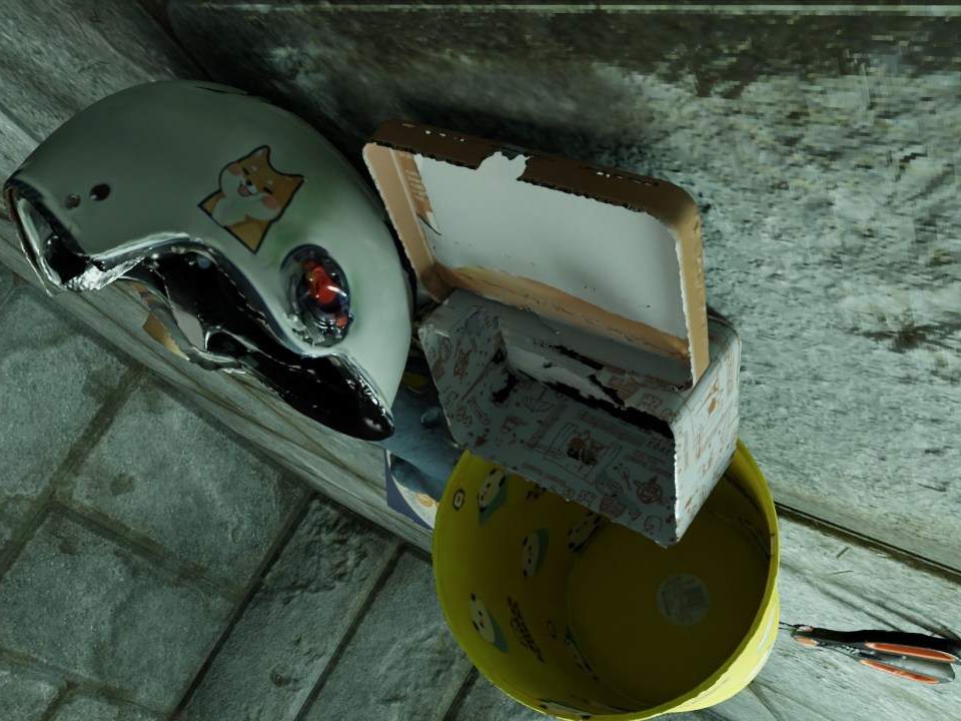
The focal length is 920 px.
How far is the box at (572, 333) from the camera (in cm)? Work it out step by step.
Edge pixels: (384, 124), (677, 540)
Physical size ~ 28.6 cm
Size in the image = sqrt((677 - 384)**2 + (540 - 124)**2) = 509 px
Depth = focal length * physical size / size in the image = 920 * 28.6 / 509 = 51.7 cm
